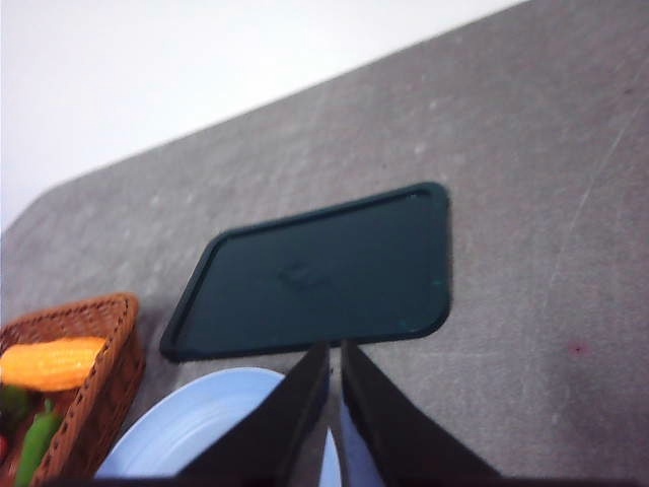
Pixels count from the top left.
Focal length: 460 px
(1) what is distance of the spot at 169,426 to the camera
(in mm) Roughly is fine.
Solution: approximately 346 mm
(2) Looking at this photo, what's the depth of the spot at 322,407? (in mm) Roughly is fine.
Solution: approximately 94 mm
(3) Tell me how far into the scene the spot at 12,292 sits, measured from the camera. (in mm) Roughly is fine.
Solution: approximately 677 mm
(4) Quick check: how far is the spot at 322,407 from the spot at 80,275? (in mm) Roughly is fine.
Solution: approximately 624 mm
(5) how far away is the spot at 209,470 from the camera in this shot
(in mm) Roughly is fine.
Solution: approximately 66 mm
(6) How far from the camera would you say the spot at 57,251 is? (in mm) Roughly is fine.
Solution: approximately 715 mm
